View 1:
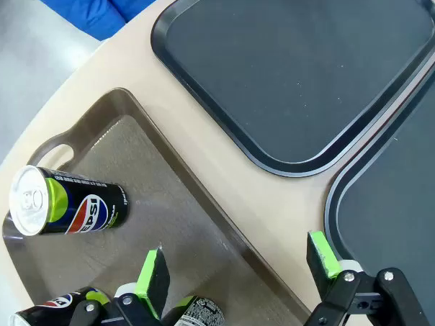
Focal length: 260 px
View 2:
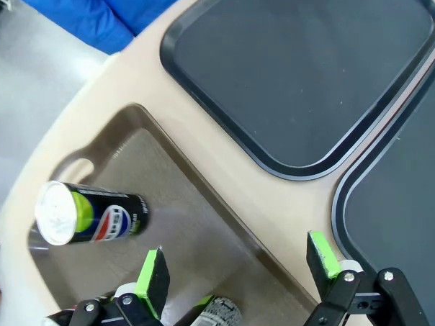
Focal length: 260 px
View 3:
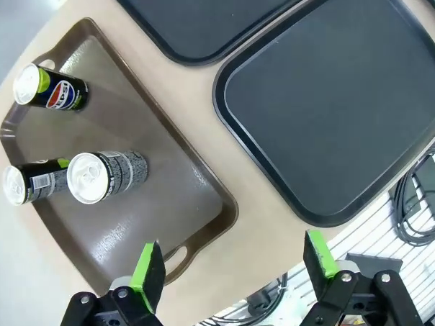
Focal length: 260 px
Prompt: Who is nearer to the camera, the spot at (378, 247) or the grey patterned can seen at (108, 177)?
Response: The grey patterned can seen at (108, 177) is the nearer one.

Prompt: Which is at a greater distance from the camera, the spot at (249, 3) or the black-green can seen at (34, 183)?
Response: The spot at (249, 3) sits farther back.

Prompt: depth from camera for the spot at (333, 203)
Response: Looks like 328 mm.

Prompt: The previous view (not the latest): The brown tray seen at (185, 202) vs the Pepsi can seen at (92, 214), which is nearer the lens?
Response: The Pepsi can is in front.

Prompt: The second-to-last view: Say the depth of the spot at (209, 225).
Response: About 264 mm from the camera.

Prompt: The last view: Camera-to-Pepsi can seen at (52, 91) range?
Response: Its depth is about 271 mm.

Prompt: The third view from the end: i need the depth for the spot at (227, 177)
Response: Looks like 248 mm.

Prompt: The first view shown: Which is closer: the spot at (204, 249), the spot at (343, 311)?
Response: The spot at (343, 311) is closest.

